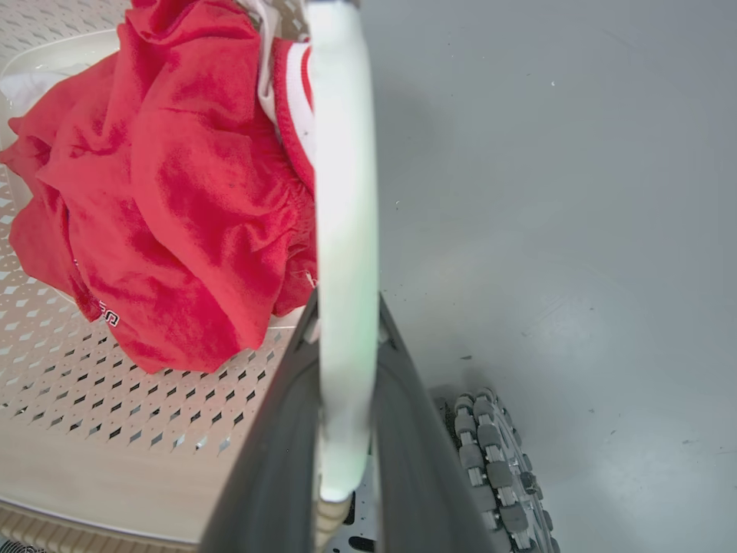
<question>Is the surface at column 59, row 224 further away from the camera than the surface at column 614, row 155? Answer in JSON.</question>
<answer>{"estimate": false}</answer>
<question>what is distance of the surface at column 385, row 21 to the camera
Measure in mm. Answer in JSON.</question>
<answer>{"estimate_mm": 240}</answer>
<question>what is distance of the surface at column 54, row 256 to the camera
Measure in mm. Answer in JSON.</question>
<answer>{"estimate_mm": 235}</answer>
<question>What's the distance from my viewpoint to the surface at column 647, row 418? Measure in mm. Answer in JSON.</question>
<answer>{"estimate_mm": 318}</answer>
<question>Kindly provide the distance between the surface at column 647, row 418 and the surface at column 59, row 224. Measure in mm. Answer in JSON.</question>
<answer>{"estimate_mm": 458}</answer>
